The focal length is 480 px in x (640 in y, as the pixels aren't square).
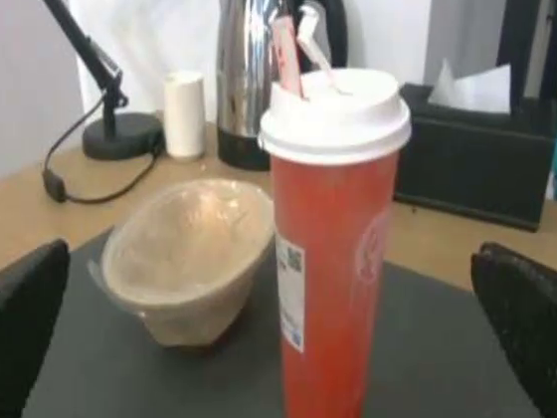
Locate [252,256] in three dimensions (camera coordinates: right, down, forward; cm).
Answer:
(-2.3, 3.1, 41.0)

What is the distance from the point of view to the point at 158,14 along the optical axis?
100.0 centimetres

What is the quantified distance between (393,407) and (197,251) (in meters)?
0.237

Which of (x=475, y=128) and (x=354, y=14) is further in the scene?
(x=354, y=14)

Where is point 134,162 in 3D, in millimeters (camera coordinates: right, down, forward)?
(-245, -59, 808)

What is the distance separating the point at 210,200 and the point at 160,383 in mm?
185

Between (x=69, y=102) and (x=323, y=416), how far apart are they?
1072 millimetres

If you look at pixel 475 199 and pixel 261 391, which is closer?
pixel 261 391

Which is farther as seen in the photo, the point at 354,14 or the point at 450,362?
the point at 354,14

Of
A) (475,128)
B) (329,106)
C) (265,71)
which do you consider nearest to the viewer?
(329,106)

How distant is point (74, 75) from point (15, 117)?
162 millimetres

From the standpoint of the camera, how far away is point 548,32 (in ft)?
3.935

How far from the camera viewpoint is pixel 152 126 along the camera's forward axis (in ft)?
2.810

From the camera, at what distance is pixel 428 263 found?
0.556 m

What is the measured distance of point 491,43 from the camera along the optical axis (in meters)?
0.925

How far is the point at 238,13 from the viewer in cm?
72.7

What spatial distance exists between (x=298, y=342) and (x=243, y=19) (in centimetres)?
49.4

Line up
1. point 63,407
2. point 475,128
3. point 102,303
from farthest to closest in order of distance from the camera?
point 475,128 → point 102,303 → point 63,407

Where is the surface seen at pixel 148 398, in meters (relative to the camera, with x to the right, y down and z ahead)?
(-0.109, 0.119, 0.387)

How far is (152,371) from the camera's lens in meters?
0.411

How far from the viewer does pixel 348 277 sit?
298 mm

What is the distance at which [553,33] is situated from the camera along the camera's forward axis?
3.924 feet

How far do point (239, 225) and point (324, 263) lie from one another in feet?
0.781
